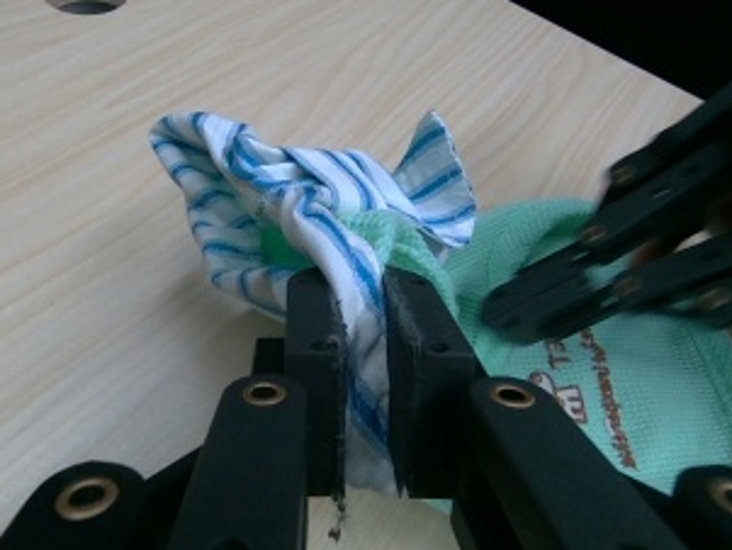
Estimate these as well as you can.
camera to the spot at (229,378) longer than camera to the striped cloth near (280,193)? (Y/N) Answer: Y.
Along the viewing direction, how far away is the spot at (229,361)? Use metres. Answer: 0.196 metres.
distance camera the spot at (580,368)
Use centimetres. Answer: 22.3 centimetres.
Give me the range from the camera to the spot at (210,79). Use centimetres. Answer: 28.9 centimetres.
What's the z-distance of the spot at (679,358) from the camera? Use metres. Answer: 0.239 metres.
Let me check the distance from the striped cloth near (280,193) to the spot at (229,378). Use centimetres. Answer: 10.4 centimetres.
